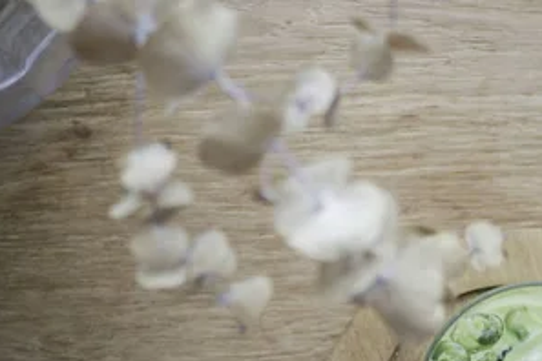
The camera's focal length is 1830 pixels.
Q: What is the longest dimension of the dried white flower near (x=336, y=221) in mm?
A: 28 millimetres
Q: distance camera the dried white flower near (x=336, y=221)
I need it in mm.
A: 421 millimetres
